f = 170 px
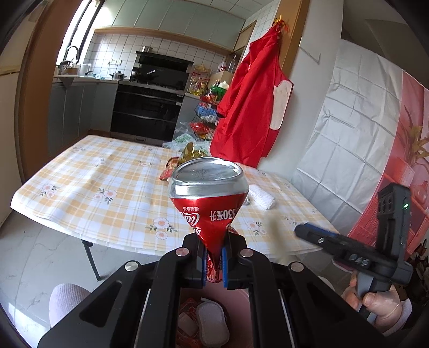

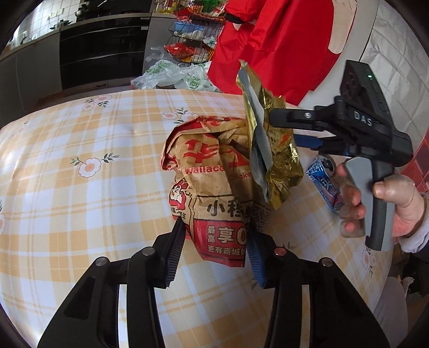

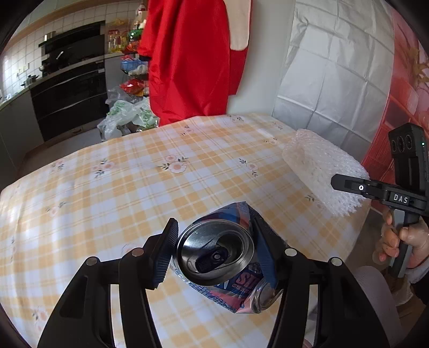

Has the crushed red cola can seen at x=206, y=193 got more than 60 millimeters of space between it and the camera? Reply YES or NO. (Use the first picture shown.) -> YES
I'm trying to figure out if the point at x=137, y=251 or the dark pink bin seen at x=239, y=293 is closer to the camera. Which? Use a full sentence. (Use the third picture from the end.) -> Between the point at x=137, y=251 and the dark pink bin seen at x=239, y=293, the one that comes first in depth is the point at x=137, y=251.
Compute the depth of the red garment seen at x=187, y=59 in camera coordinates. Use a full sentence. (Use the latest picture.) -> The red garment seen at x=187, y=59 is at a depth of 381 millimeters.
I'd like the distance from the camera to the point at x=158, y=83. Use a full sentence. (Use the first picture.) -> The distance from the camera to the point at x=158, y=83 is 2037 millimeters.
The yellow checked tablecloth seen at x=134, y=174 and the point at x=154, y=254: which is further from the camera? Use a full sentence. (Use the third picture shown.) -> In terms of distance to the camera, between the yellow checked tablecloth seen at x=134, y=174 and the point at x=154, y=254 the larger belongs to the yellow checked tablecloth seen at x=134, y=174.
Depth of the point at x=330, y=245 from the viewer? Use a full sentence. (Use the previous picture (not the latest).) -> The distance between the lens and the point at x=330, y=245 is 171 millimeters.
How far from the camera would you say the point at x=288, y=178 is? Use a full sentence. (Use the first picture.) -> The distance between the camera and the point at x=288, y=178 comes out to 1066 millimeters.
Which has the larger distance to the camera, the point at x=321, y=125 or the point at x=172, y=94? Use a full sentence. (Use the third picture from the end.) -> Of the point at x=321, y=125 and the point at x=172, y=94, the one farther from the camera is the point at x=172, y=94.
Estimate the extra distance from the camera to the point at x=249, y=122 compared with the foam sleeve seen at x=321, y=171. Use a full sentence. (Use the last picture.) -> The point at x=249, y=122 is farther from the camera than the foam sleeve seen at x=321, y=171 by 422 millimeters.
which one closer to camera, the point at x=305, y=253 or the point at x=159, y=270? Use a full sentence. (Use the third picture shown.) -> Comparing how far the point at x=305, y=253 and the point at x=159, y=270 are from the camera, the nearer is the point at x=159, y=270.
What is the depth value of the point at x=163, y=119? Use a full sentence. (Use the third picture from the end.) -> The distance from the camera to the point at x=163, y=119 is 1998 millimeters.
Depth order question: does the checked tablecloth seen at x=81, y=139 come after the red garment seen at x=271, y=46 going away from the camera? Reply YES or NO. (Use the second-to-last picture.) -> NO
